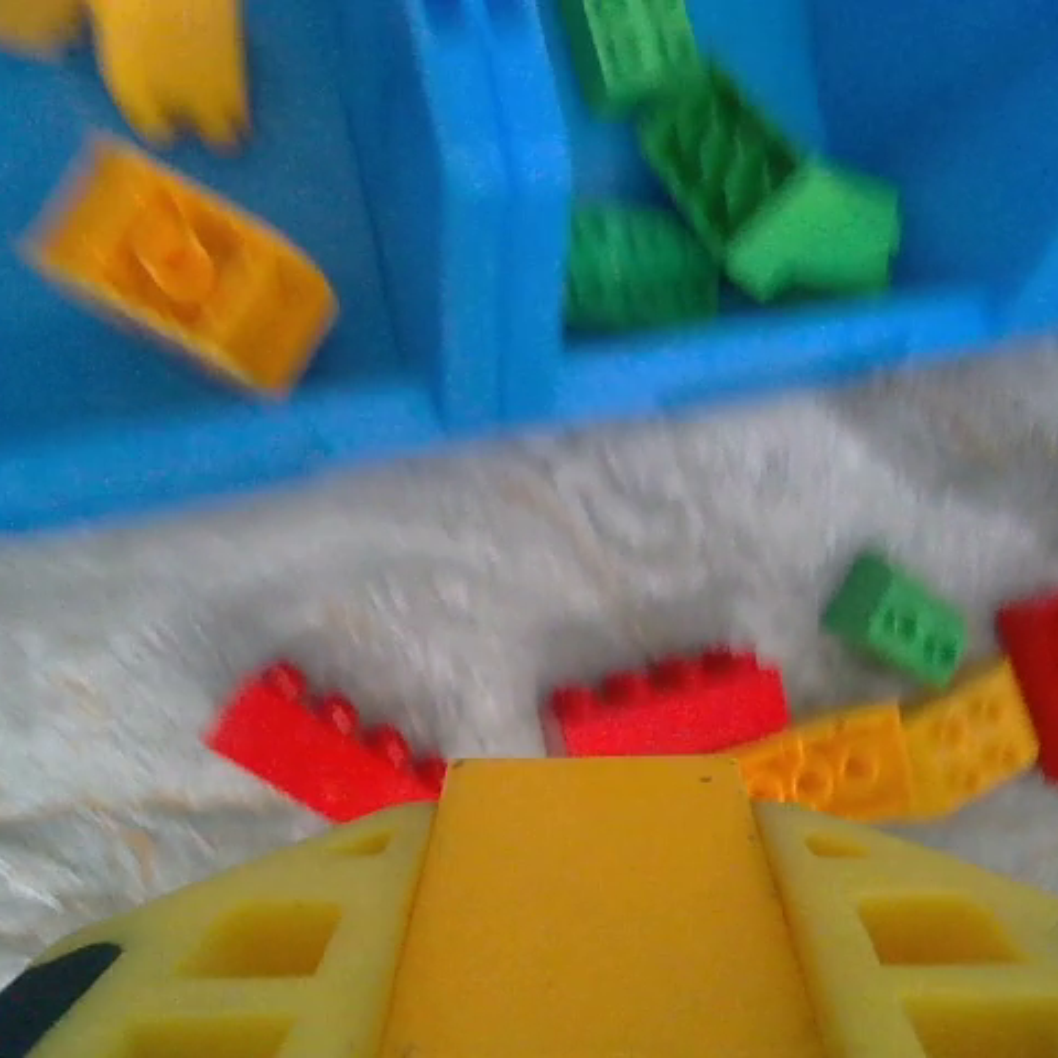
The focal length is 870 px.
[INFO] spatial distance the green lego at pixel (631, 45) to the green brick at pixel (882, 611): 0.180m.
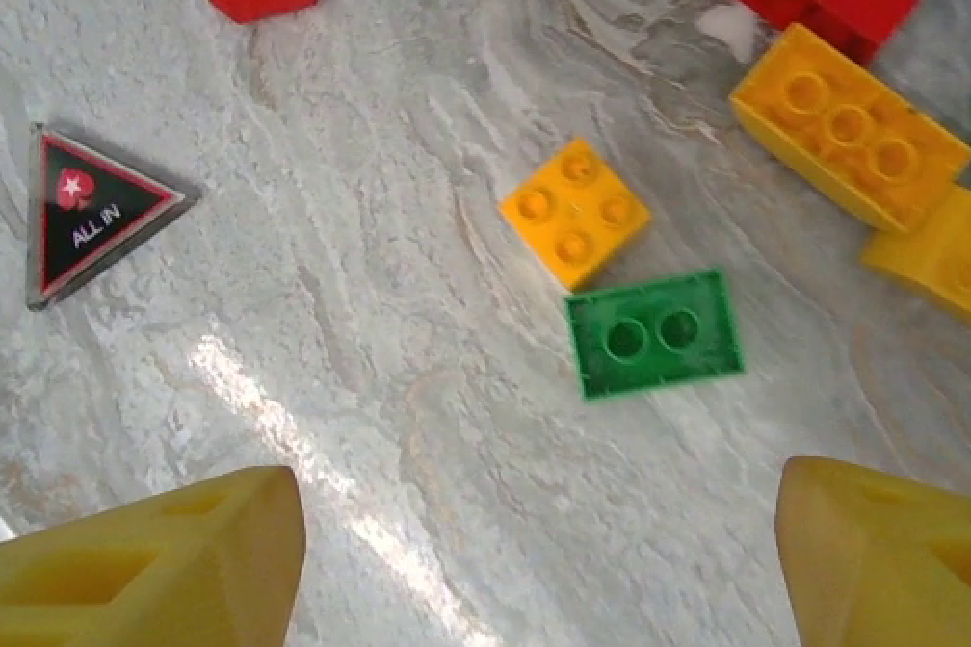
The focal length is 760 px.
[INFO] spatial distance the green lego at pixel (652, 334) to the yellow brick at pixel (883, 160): 0.086m.
